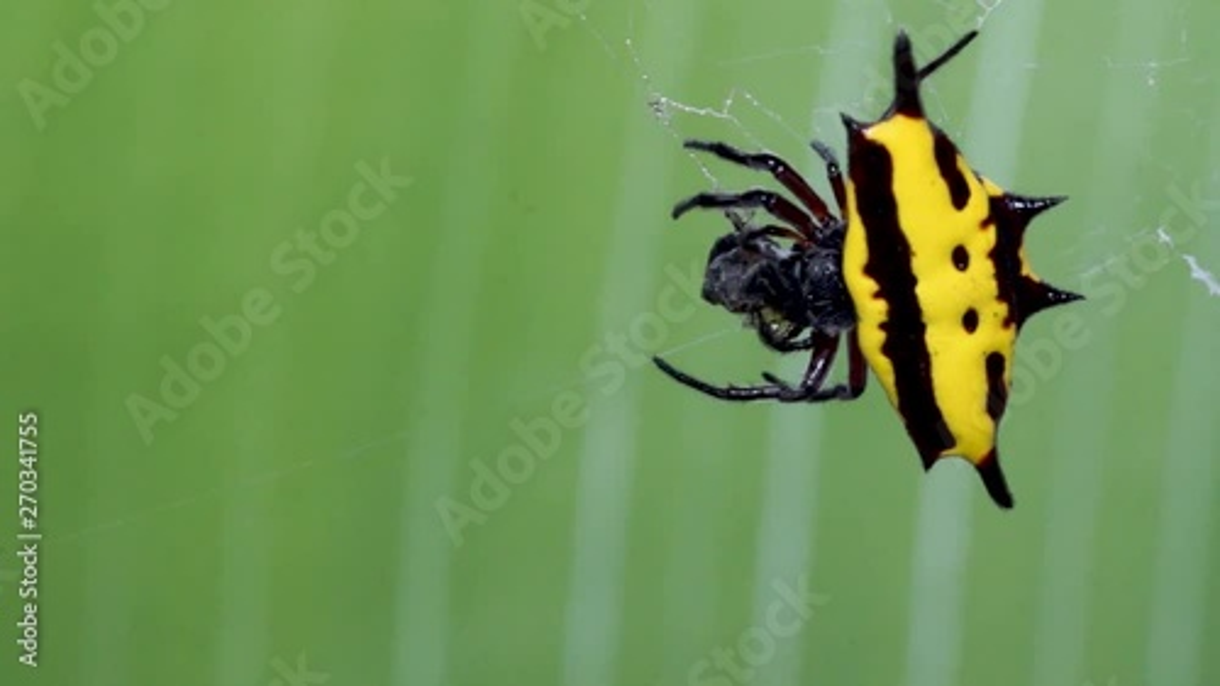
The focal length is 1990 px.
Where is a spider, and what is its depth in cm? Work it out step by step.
Pixel: (884, 277)
Edges: (728, 145), (1011, 506)
Span in the image = √((1011 - 728)² + (506 - 145)²) = 459 px
Real span ≈ 1.2 cm
Distance = focal length · real span / span in the image = 1990 · 1.2 / 459 = 5.2 cm
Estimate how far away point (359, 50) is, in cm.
5.7
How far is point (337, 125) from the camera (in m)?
0.057
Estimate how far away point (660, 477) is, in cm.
5.9
